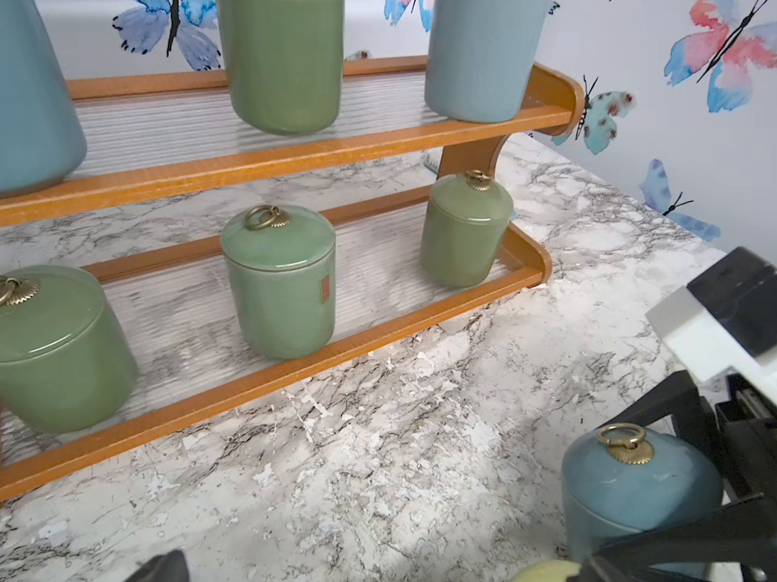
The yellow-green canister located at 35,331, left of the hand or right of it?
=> left
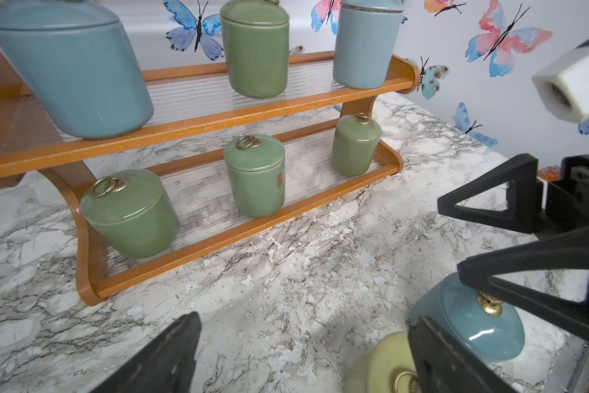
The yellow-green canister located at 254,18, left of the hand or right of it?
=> left
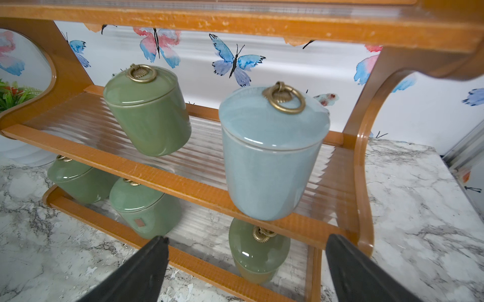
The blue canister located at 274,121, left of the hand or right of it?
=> right
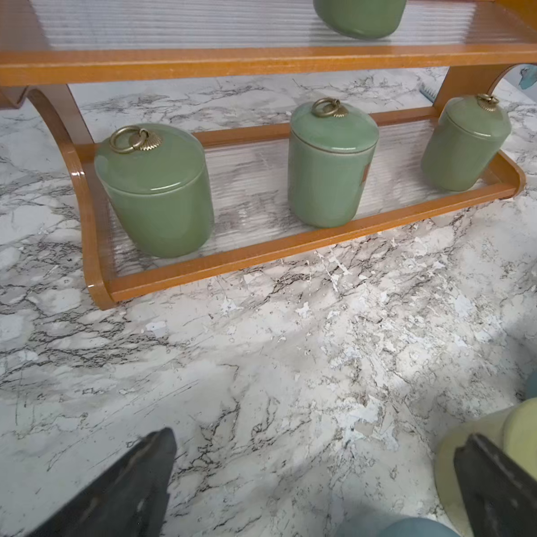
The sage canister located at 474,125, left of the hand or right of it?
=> right
